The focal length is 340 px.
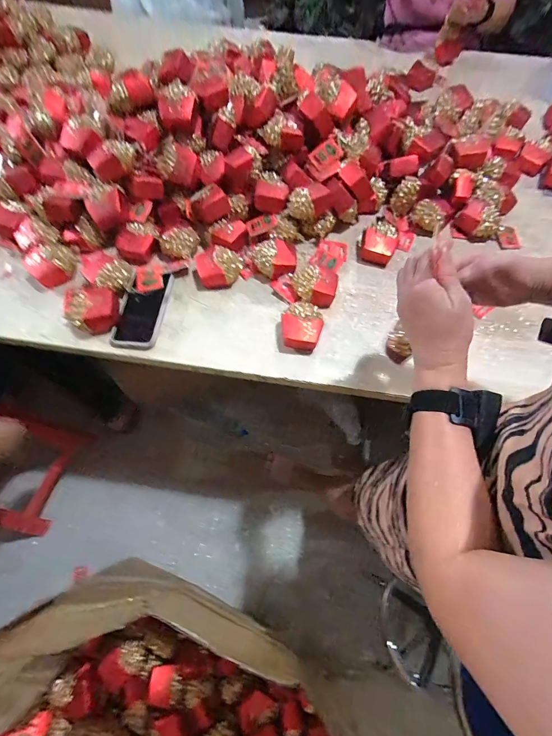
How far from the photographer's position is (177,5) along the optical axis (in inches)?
55.78

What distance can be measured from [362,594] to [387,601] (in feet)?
0.247

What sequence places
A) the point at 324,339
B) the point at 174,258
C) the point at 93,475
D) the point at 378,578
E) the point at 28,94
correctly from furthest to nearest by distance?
the point at 93,475, the point at 378,578, the point at 28,94, the point at 174,258, the point at 324,339

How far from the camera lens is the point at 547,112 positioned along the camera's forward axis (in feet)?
2.969

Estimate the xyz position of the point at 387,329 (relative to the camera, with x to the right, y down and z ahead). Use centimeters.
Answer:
(21.1, -7.1, 64.1)

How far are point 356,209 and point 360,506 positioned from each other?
617 mm

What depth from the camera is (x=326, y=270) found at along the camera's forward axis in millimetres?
642

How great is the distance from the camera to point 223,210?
66.9cm

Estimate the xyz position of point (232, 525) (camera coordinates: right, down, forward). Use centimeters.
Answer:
(-14.2, 52.8, 111.4)

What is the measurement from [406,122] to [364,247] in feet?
1.099

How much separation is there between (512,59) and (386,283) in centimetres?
99.3

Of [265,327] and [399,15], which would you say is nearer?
[265,327]

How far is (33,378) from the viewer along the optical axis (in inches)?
41.67

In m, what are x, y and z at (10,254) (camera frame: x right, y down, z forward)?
(-0.524, -0.222, 0.705)

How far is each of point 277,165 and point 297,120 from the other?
0.297ft

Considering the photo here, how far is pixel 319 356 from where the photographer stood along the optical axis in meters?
0.604

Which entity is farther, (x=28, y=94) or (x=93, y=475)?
(x=93, y=475)

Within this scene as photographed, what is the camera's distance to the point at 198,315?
0.648 meters

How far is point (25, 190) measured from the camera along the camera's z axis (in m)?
0.704

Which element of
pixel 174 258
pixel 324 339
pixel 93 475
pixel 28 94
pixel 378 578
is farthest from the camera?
pixel 93 475

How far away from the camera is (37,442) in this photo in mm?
1101

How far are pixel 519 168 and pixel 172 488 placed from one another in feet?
4.367

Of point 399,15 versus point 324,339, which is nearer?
point 324,339
